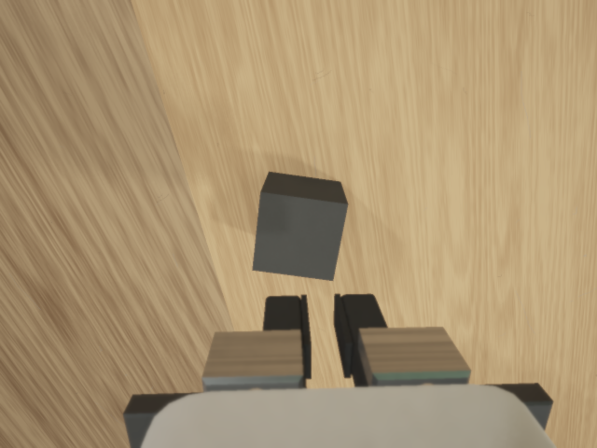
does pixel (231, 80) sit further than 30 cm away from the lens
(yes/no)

no

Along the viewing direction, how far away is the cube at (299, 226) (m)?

0.160 m

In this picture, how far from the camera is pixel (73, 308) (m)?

0.222 m

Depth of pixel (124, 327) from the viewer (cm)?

22.7 cm

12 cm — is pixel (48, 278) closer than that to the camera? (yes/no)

no

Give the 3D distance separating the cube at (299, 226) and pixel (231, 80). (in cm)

7.6 cm

